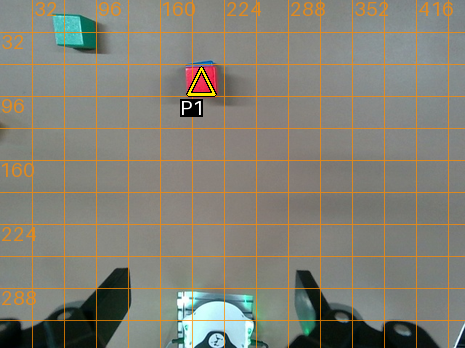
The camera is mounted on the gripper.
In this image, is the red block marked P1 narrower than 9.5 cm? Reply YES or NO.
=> YES
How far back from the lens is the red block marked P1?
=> Around 50.0 cm
